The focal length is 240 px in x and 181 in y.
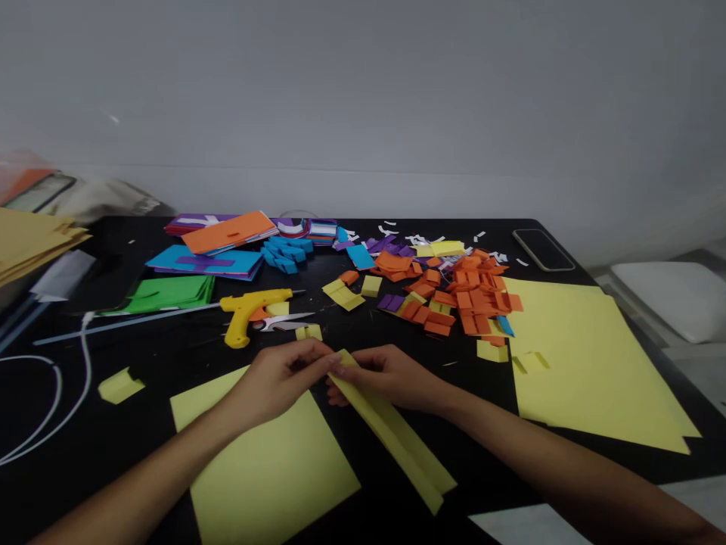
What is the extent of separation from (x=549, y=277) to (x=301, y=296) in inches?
19.44

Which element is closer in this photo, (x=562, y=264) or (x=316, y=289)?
(x=316, y=289)

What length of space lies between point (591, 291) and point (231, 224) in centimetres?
71.2

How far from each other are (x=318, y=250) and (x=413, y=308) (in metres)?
0.248

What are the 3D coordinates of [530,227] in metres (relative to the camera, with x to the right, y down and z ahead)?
(0.404, -0.146, 0.584)

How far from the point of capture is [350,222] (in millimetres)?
536

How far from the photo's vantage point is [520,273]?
19.52 inches

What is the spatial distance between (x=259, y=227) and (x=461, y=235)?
43.1cm

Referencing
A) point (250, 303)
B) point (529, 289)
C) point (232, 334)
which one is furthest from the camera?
point (529, 289)

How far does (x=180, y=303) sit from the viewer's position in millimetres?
356

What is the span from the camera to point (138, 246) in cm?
54.8

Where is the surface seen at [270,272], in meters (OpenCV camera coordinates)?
(-0.177, -0.001, 0.458)

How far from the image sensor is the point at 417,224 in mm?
566

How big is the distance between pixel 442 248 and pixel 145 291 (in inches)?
20.26

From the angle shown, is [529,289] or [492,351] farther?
[529,289]

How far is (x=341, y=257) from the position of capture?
1.593ft

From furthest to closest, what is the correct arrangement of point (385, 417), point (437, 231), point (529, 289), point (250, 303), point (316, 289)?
point (437, 231), point (529, 289), point (316, 289), point (250, 303), point (385, 417)

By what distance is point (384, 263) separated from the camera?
0.454m

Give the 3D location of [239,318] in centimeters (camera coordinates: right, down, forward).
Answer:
(-17.3, 8.4, 33.4)

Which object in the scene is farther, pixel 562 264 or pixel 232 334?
pixel 562 264

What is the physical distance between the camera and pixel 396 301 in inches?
15.63

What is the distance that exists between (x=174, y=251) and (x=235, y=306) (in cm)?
19.2

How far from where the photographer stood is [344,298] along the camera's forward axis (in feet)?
1.323
